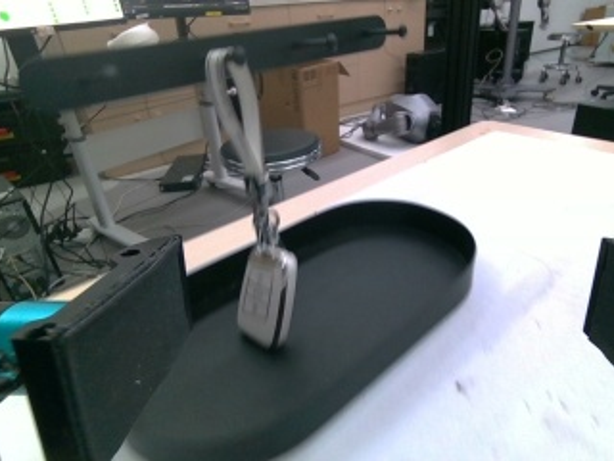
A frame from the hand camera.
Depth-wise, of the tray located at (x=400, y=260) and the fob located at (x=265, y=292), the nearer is the fob.
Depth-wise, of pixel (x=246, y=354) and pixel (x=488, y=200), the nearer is pixel (x=246, y=354).
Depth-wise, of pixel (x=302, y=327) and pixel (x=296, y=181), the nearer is pixel (x=302, y=327).
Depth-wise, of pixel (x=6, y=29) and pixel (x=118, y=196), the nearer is pixel (x=6, y=29).
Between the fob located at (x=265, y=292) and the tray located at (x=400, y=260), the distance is 145 mm.
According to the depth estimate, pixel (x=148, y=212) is 2149 mm from the camera.
